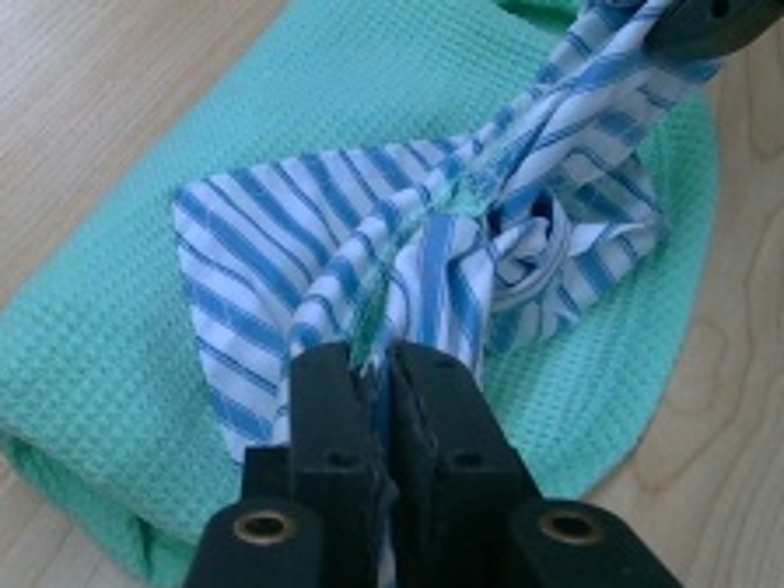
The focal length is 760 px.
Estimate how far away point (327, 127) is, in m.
0.179
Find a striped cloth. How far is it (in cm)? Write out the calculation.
Location: (442, 243)
Endpoints: (198, 339), (641, 139)
Apparent size = √((641 - 198)² + (339 - 139)²) = 486 px
Actual size ≈ 9.3 cm
Distance = focal length × actual size / apparent size = 760 × 9.3 / 486 = 14.5 cm
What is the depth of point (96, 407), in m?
0.139
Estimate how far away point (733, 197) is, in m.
0.185
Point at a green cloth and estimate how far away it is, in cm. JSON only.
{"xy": [407, 43], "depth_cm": 19.2}
